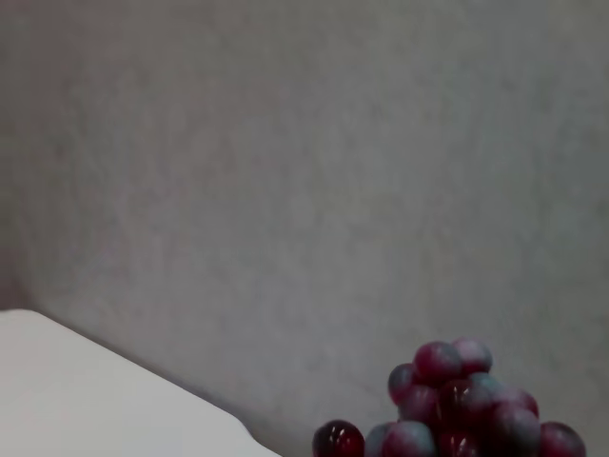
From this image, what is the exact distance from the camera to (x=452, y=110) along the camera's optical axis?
0.552 m

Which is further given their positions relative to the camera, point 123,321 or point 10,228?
point 10,228

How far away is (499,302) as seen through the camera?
0.539 meters

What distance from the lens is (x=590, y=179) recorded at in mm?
497

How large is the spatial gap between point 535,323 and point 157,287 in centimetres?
46.4

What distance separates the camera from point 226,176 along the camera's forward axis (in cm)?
68.9

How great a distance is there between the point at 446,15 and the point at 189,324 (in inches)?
18.30

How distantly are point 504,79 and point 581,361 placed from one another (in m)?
0.259

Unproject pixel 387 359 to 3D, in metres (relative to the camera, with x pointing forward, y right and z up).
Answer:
(0.598, 0.080, -0.134)

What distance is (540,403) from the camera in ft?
1.725

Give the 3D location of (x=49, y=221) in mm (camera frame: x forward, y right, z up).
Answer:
(847, -380, 12)

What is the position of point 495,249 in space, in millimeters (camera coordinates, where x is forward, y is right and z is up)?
(538, 171, -19)

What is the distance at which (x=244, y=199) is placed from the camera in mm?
679

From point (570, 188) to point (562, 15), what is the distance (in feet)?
0.487

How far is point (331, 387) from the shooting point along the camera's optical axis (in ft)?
2.079

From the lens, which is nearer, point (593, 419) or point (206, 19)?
point (593, 419)

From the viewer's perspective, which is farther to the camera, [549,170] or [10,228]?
[10,228]

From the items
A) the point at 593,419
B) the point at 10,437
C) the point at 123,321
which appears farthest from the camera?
the point at 123,321

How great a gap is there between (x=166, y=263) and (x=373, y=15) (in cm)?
39.2

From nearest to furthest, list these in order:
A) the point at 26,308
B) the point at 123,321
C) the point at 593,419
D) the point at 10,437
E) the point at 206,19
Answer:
the point at 593,419 → the point at 10,437 → the point at 206,19 → the point at 123,321 → the point at 26,308

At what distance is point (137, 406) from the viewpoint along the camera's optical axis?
0.669 meters

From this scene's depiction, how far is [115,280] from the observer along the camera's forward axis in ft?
2.593

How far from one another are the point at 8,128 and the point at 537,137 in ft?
2.478
